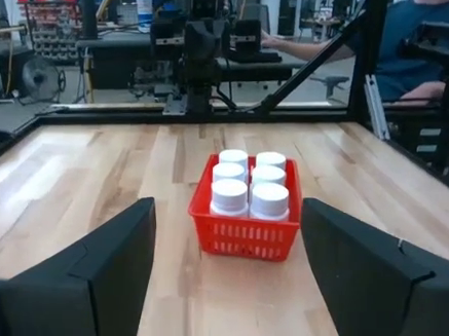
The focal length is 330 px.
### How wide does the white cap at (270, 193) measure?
3.3 cm.

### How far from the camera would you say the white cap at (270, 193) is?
30.3 cm.

